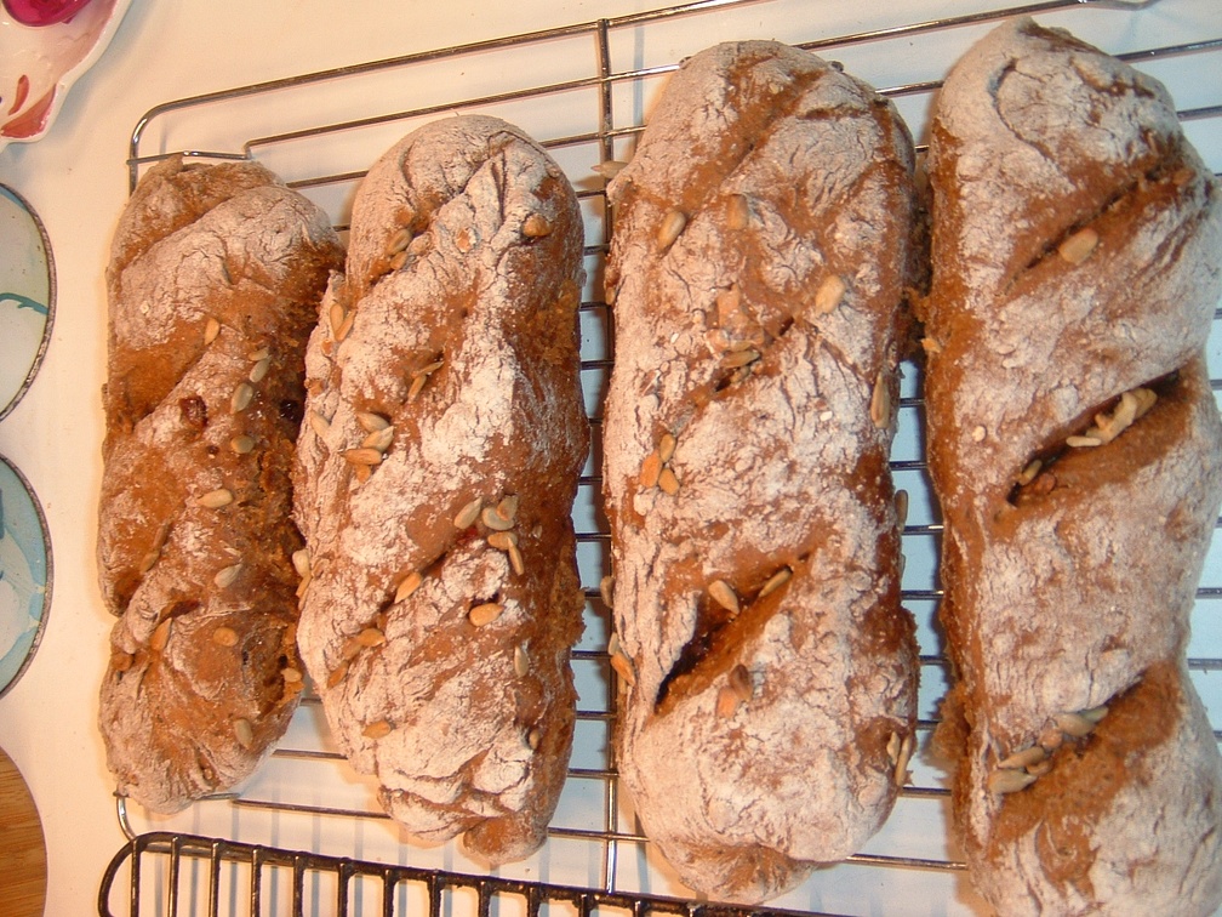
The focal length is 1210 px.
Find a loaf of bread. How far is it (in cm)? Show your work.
Position in the image: (757, 470)
Opposite edges: (757, 898), (763, 41)
Span in the image = √((763 - 757)² + (898 - 41)²) = 857 px
Actual span ≈ 24.5 cm
Distance from the camera = focal length · actual span / span in the image = 1210 · 24.5 / 857 = 34.6 cm
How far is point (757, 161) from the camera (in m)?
0.349
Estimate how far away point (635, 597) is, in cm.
35.9
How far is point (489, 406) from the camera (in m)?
0.364
